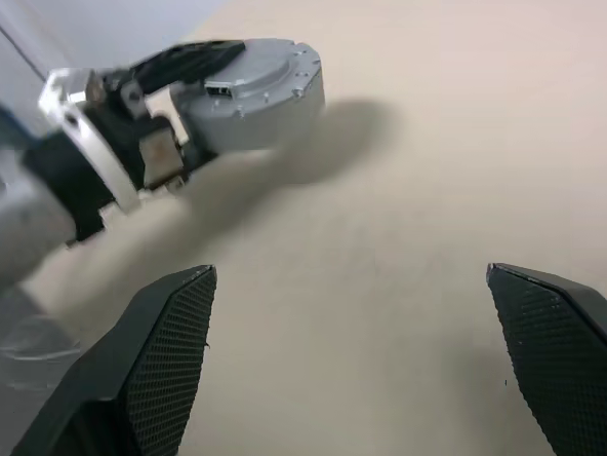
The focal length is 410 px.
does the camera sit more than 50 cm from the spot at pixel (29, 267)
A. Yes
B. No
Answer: B. No
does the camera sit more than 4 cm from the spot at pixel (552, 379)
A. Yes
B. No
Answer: A. Yes
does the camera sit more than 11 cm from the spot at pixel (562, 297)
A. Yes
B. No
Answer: B. No
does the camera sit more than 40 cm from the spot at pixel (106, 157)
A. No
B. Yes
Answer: A. No
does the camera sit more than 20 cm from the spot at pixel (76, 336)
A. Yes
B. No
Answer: A. Yes
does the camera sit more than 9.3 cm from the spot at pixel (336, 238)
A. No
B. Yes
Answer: B. Yes
